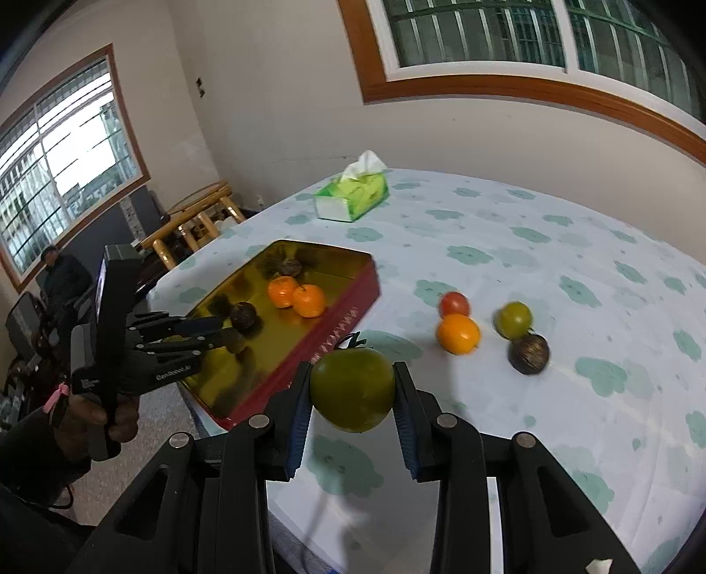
the surface at (x=540, y=269) observed depth - 0.296 meters.
the red tomato at (x=455, y=303) depth - 0.250 meters.
estimated 3D distance, the surface at (x=324, y=106) to the dark fruit at (x=528, y=353) - 1.243 meters.
small green fruit visible - Yes.
